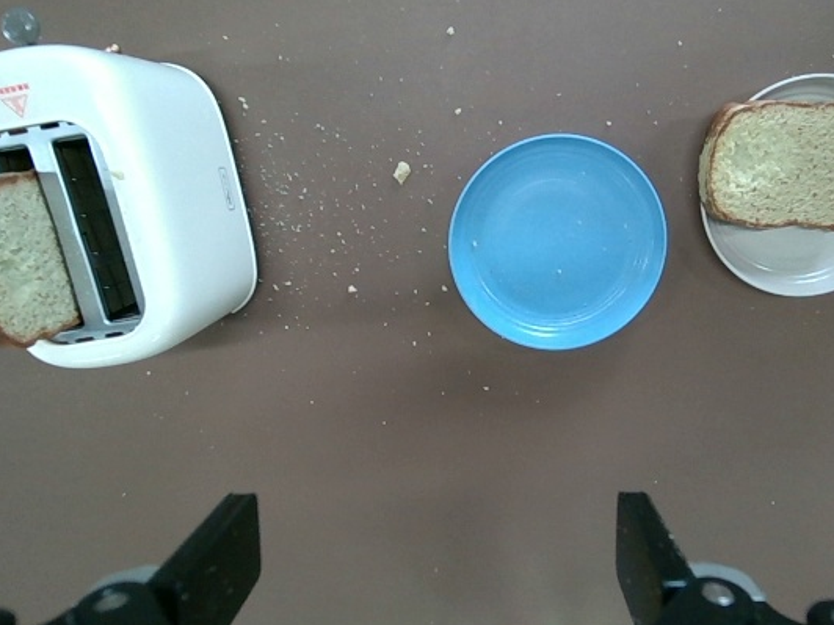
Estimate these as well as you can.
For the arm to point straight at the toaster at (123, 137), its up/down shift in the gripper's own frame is 13.3 centimeters up.
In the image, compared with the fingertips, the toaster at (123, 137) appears higher.
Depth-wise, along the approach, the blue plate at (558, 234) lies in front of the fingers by 40.9 centimeters.
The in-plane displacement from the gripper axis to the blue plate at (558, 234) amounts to 8.4 centimeters right and 6.6 centimeters up.
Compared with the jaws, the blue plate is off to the right.
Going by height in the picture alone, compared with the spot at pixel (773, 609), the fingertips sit higher.
